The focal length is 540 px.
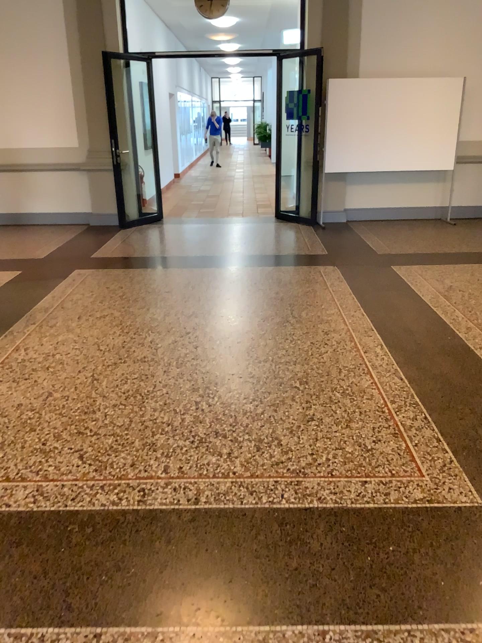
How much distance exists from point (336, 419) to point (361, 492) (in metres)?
0.58

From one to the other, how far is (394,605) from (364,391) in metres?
1.44

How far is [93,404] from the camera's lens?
9.66 ft

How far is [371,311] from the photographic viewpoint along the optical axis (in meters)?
4.28

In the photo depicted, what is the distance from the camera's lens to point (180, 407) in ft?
9.54

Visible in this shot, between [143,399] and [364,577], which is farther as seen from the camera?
[143,399]

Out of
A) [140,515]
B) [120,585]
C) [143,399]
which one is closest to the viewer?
[120,585]

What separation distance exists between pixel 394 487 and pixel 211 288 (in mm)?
2936

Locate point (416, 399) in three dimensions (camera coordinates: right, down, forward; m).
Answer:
(0.97, 0.47, 2.95)

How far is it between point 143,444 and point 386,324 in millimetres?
2205

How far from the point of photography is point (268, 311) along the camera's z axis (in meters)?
4.32

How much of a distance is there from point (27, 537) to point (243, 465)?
0.92m

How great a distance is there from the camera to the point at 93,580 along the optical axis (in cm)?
182

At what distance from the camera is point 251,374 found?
10.8ft

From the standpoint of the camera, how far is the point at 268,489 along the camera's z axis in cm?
225

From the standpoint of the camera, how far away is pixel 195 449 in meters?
2.53

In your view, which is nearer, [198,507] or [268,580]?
[268,580]

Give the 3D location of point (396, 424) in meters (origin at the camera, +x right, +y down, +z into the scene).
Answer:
(0.79, 0.56, 2.71)

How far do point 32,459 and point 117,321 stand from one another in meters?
1.78

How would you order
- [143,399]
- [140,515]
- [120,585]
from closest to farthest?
[120,585]
[140,515]
[143,399]

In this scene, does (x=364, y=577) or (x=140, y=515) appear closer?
(x=364, y=577)

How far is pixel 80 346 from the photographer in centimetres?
371

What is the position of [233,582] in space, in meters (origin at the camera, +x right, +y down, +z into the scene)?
(-0.02, 0.90, 1.80)
